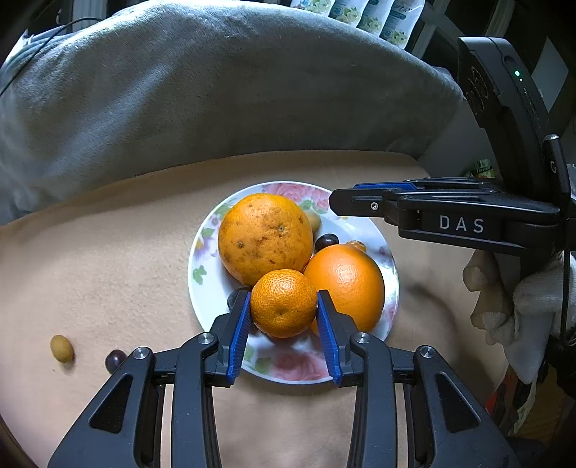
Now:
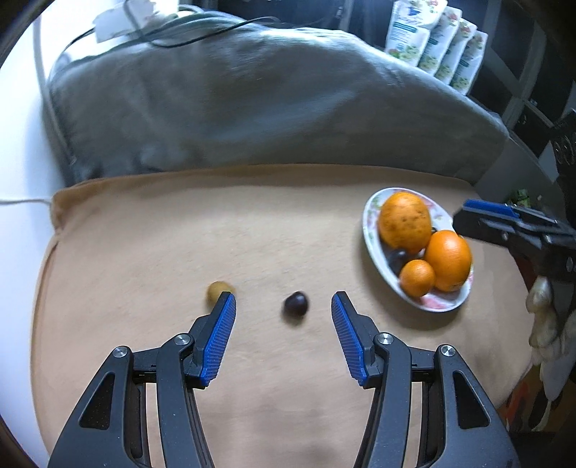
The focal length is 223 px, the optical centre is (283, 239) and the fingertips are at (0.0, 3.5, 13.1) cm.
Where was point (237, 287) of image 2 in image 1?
[75, 339]
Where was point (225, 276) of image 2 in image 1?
[66, 328]
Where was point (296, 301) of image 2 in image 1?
[113, 362]
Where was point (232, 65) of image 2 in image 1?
[36, 96]
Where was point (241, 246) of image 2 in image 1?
[77, 292]
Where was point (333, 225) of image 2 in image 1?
[169, 254]
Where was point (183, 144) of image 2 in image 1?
[30, 187]
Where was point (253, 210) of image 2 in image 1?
[89, 247]
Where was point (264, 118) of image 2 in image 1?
[78, 139]
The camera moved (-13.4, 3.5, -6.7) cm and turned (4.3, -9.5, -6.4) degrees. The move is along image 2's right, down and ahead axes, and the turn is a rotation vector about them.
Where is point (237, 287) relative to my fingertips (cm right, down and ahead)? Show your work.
In image 1: (75, 339)
Lens distortion: too large to triangulate
Depth ≈ 21.0 cm
Right of the camera ≈ -4.5 cm
Down from the camera ≈ 4.6 cm
Offset = (right, down, depth) − fingertips = (-4.5, 4.6, 21.0) − (0.0, 3.5, 13.1) = (-4.5, 1.1, 7.9) cm
If I closed now, would that point be between the fingertips? no
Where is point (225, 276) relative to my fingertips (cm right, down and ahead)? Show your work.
In image 1: (66, 328)
Lens distortion: too large to triangulate
Depth ≈ 21.4 cm
Right of the camera ≈ -5.8 cm
Down from the camera ≈ 3.7 cm
Offset = (right, down, depth) − fingertips = (-5.8, 3.7, 21.4) − (0.0, 3.5, 13.1) = (-5.8, 0.2, 8.3) cm
If I closed now, would that point be between the fingertips? no
